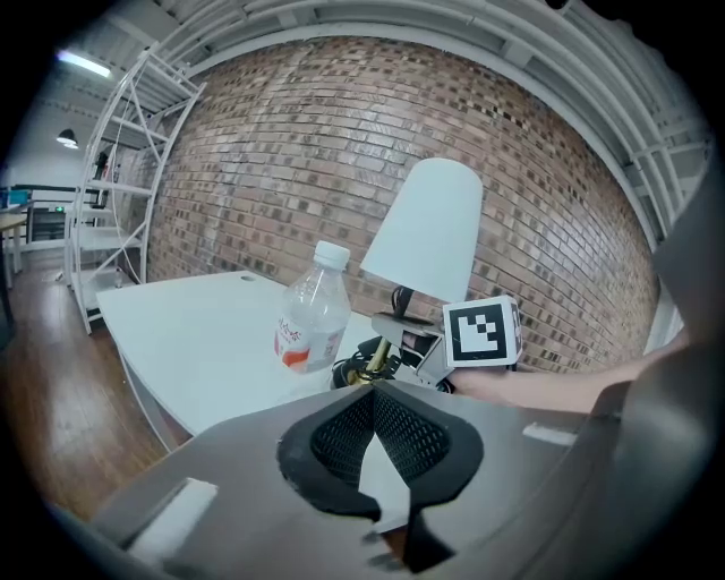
Teleop here, how wide is the bottle located at (x=313, y=318) so I can set the jaws? (Unit: cm)
approx. 6.5 cm
Compare the lamp located at (x=424, y=245) with the bottle located at (x=313, y=318): which one is closer to the camera?
the bottle
